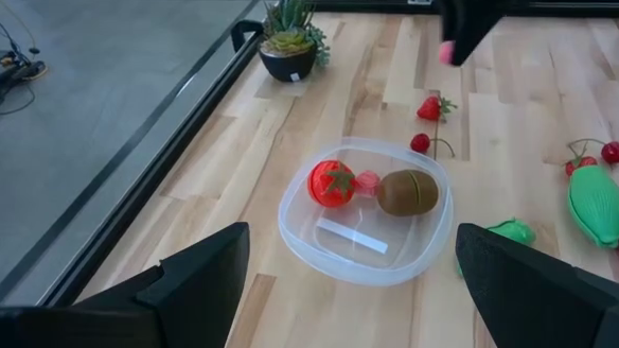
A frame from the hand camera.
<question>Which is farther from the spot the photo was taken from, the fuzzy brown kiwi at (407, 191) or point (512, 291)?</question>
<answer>The fuzzy brown kiwi at (407, 191).</answer>
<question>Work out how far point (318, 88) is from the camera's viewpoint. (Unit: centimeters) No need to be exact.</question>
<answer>59cm.</answer>
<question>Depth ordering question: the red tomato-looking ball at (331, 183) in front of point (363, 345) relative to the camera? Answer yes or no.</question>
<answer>No.</answer>
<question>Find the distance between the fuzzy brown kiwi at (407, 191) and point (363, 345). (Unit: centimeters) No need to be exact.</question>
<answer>16cm.</answer>
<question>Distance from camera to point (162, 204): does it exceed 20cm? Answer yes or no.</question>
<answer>Yes.</answer>
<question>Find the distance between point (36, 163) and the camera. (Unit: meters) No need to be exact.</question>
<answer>1.96m.</answer>
